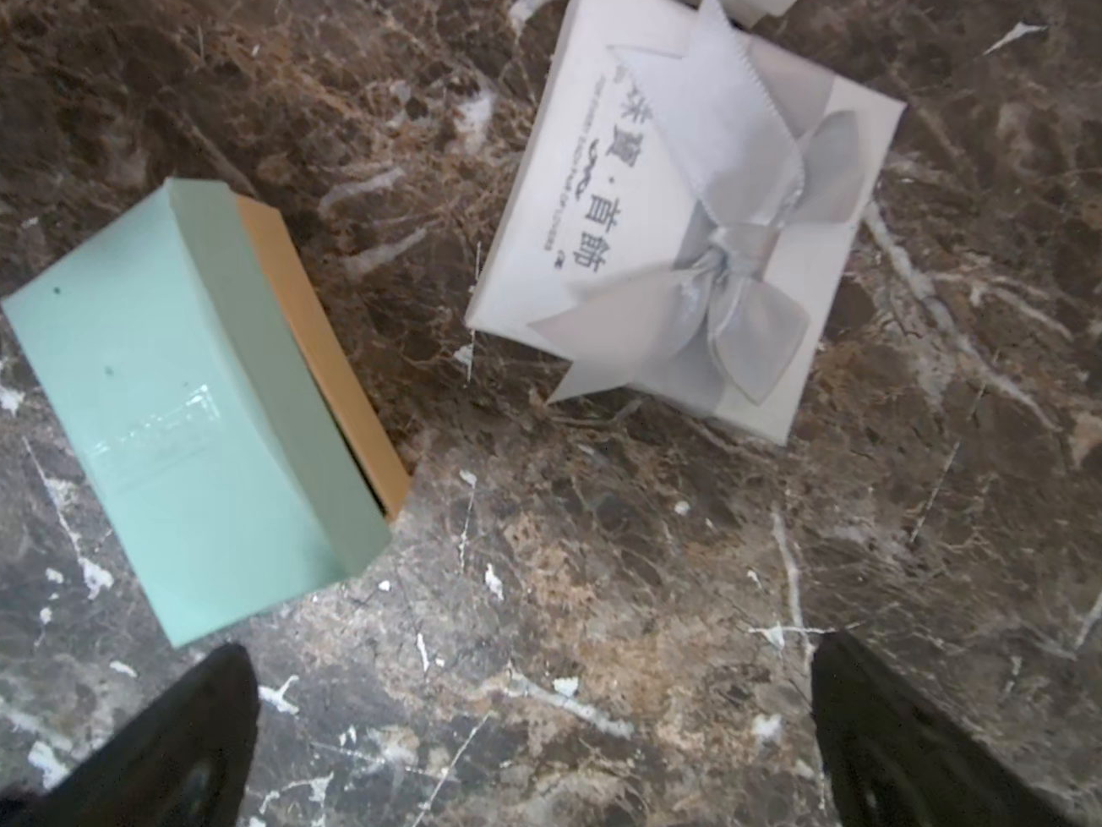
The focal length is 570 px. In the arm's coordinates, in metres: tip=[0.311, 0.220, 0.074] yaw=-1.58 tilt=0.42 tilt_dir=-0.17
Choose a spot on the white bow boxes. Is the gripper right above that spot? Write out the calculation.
White bow boxes: pixel (679, 210)
Spot straight below the gripper: (517, 528)
Offset right in the picture ≈ 0.030 m
Offset up in the picture ≈ 0.075 m
Picture right, in the arm's axes = (cos(yaw), sin(yaw)) = (cos(-1.58), sin(-1.58)) = (-0.009, -1.000)
Picture up, in the arm's axes = (-sin(yaw), cos(yaw)) = (1.000, -0.009)
Move = offset right · picture right + offset up · picture up = 0.030 · (-0.009, -1.000) + 0.075 · (1.000, -0.009) = (0.075, -0.031) m
Target = tip + move = (0.311, 0.220) + (0.075, -0.031) = (0.386, 0.189) m
Distance to move = √(0.075² + (-0.031)²) = 0.081 m
Lined up (within 0.02 m)? 0.081 ≥ 0.02, so no
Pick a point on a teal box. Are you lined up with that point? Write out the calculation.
Teal box: pixel (180, 405)
Spot straight below the gripper: (517, 528)
Offset right in the picture ≈ -0.071 m
Offset up in the picture ≈ 0.037 m
Picture right, in the arm's axes = (cos(yaw), sin(yaw)) = (cos(-1.58), sin(-1.58)) = (-0.009, -1.000)
Picture up, in the arm's axes = (-sin(yaw), cos(yaw)) = (1.000, -0.009)
Move = offset right · picture right + offset up · picture up = -0.071 · (-0.009, -1.000) + 0.037 · (1.000, -0.009) = (0.038, 0.071) m
Target = tip + move = (0.311, 0.220) + (0.038, 0.071) = (0.349, 0.291) m
Distance to move = √(0.038² + 0.071²) = 0.081 m
Lined up (within 0.02 m)? 0.081 ≥ 0.02, so no
